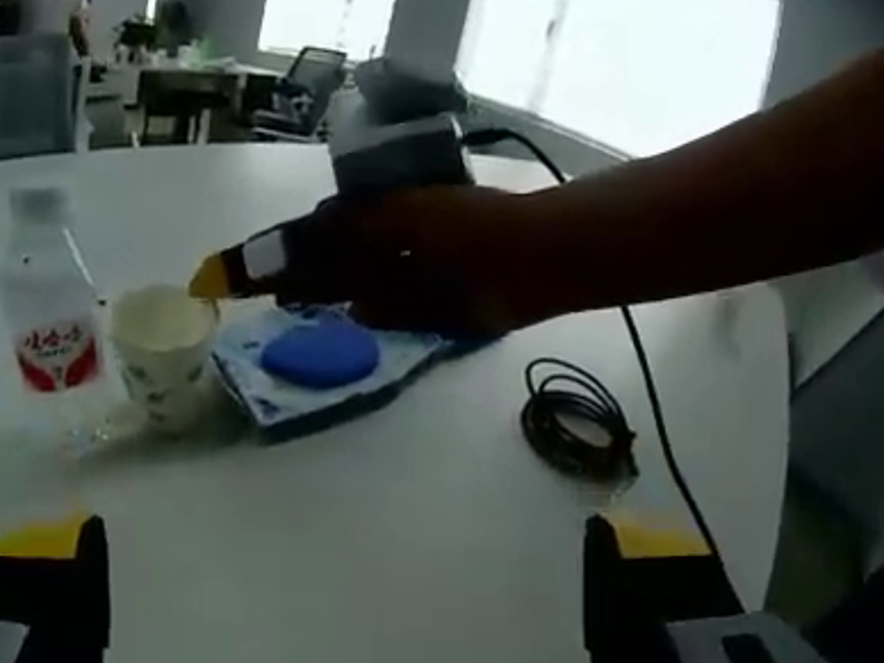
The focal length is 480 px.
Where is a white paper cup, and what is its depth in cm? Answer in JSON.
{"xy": [160, 331], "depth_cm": 28.9}
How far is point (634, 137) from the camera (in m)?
1.846
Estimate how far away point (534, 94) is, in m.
2.192
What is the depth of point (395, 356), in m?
0.410
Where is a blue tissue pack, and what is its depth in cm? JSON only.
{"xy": [288, 411], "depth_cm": 33.0}
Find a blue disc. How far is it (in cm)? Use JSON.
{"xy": [333, 354], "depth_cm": 38.6}
